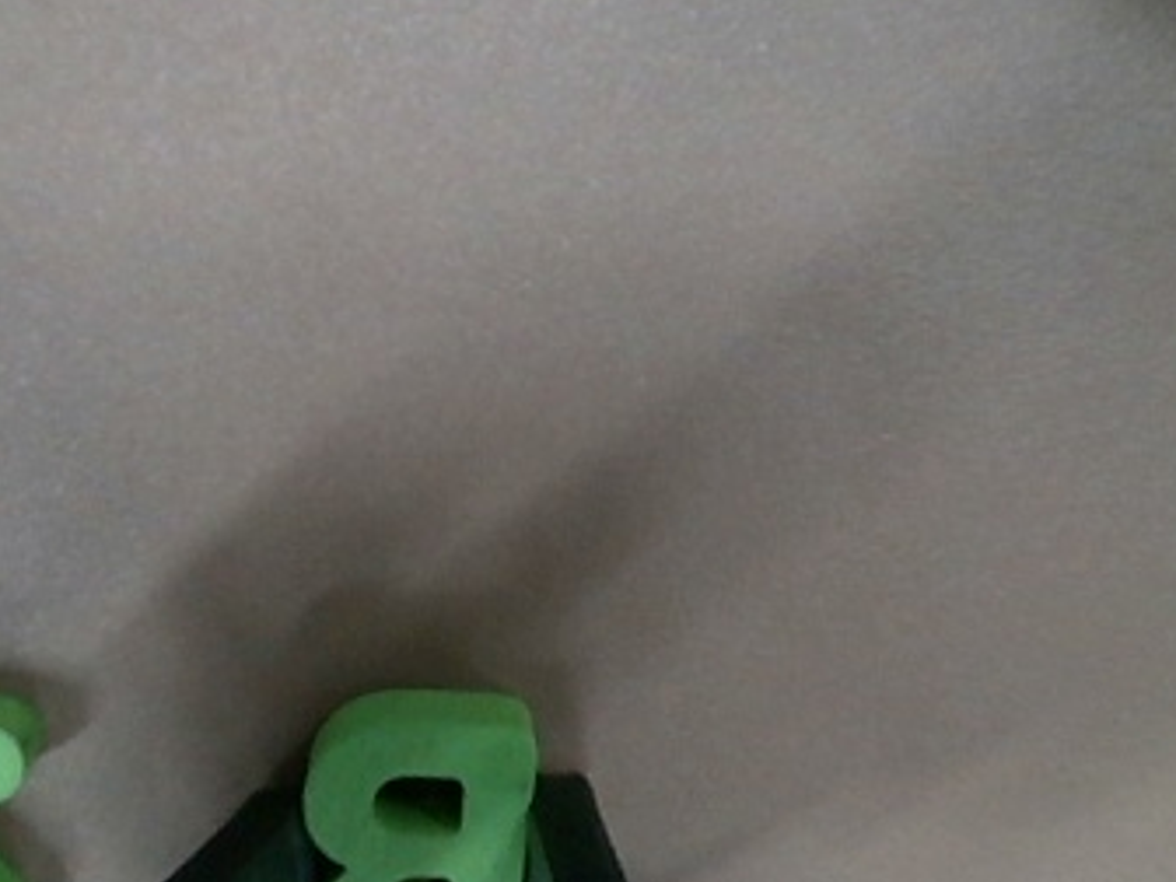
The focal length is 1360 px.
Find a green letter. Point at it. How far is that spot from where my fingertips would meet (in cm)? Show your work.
Where the fingertips would meet: at (415, 845), depth ≈ 16.4 cm
Green letter: at (421, 775), depth ≈ 14.9 cm
Forward = object depth - fingertip depth = 14.9 - 16.4 = -1.5 cm
Right of the fingertips ≈ 0.2 cm
Down from the fingertips ≈ -1.3 cm
Distance = √(forward² + right² + down²) = √((-1.5)² + 0.2² + (-1.3)²) = 2.0 cm
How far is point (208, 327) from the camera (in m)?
0.14
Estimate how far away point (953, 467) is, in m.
0.15
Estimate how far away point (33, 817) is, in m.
0.15
